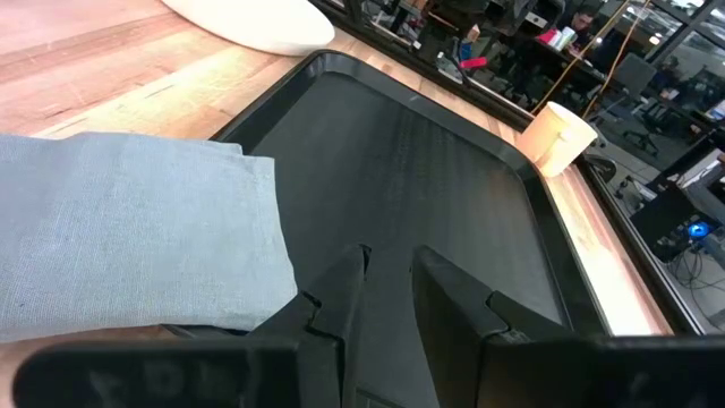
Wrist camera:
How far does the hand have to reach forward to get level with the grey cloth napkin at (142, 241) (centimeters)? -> 6.9
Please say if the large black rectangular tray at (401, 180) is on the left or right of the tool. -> right
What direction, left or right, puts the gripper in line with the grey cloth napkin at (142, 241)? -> left
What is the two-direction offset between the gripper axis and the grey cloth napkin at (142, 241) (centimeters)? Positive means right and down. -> (-12.0, 2.6)
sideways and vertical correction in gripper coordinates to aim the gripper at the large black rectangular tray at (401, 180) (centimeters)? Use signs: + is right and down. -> (3.0, 5.1)
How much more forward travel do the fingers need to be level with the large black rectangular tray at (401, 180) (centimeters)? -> 25.7
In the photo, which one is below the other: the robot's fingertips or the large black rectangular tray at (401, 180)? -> the robot's fingertips
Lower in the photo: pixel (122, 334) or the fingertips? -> pixel (122, 334)
